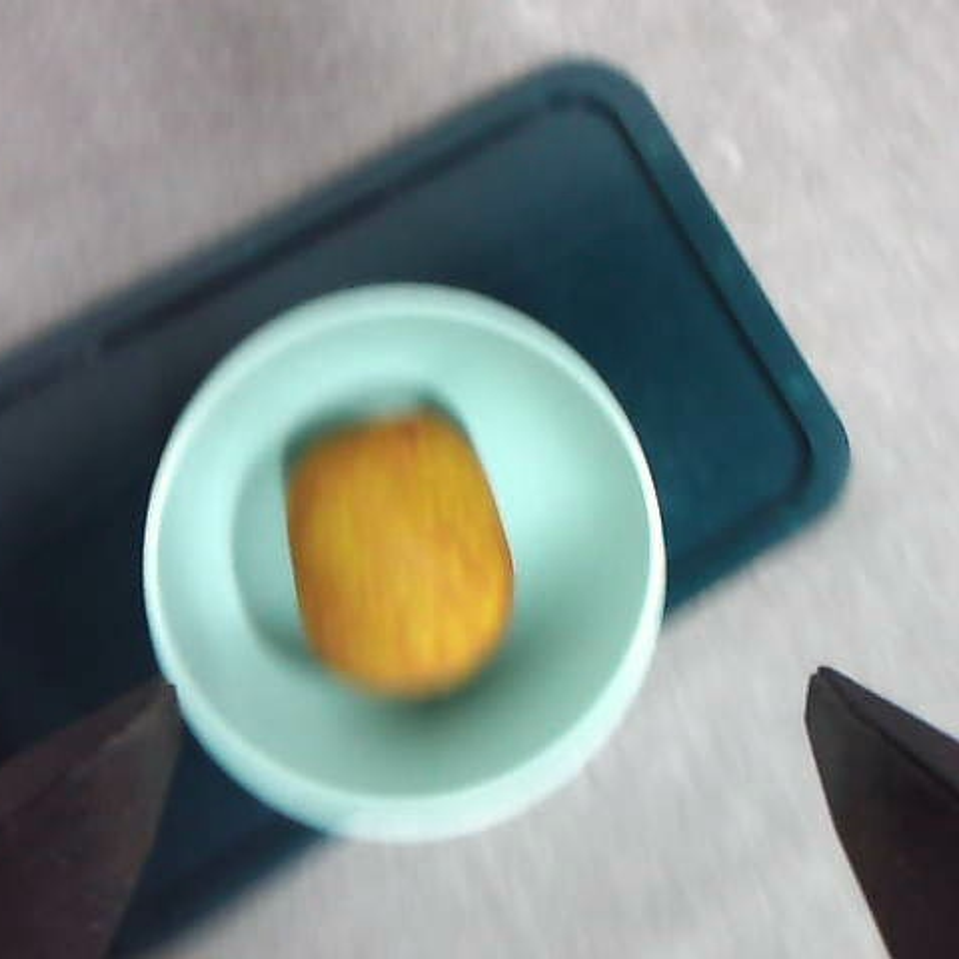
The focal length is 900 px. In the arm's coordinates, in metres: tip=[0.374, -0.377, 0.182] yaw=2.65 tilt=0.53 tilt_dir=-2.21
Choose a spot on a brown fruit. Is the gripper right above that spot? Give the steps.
Brown fruit: pixel (398, 544)
Spot straight below the gripper: (463, 668)
Gap right in the picture ≈ -0.017 m
Gap up in the picture ≈ 0.031 m
Picture right, in the arm's axes = (cos(yaw), sin(yaw)) = (cos(2.65), sin(2.65)) = (-0.882, 0.472)
Picture up, in the arm's axes = (-sin(yaw), cos(yaw)) = (-0.472, -0.882)
Move = gap right × picture right + gap up × picture up = -0.017 × (-0.882, 0.472) + 0.031 × (-0.472, -0.882) = (0.000, -0.035) m
Target = tip + move = (0.374, -0.377) + (0.000, -0.035) = (0.374, -0.412) m
Distance to move = √(0.000² + (-0.035)²) = 0.035 m
Lined up (within 0.02 m)? 0.035 ≥ 0.02, so no
